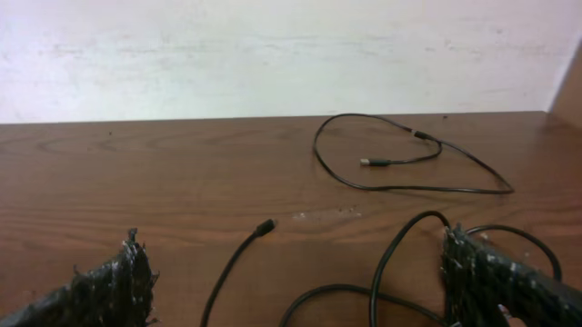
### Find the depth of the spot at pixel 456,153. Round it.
0.47 m

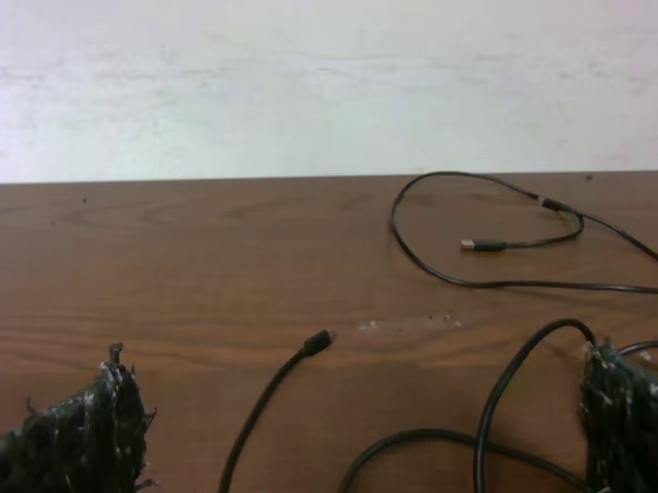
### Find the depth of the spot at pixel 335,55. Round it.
0.53 m

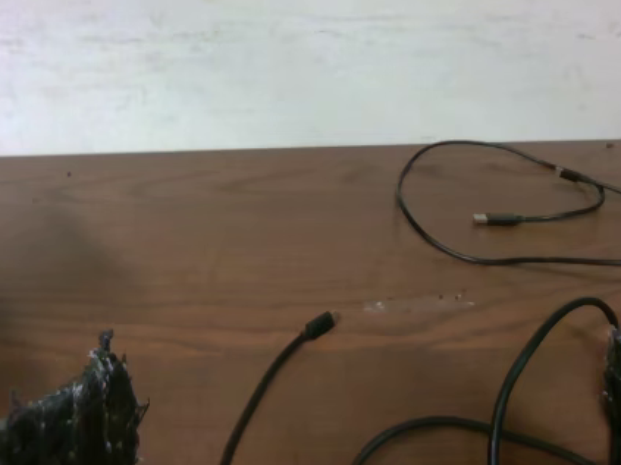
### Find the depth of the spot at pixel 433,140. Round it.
0.60 m

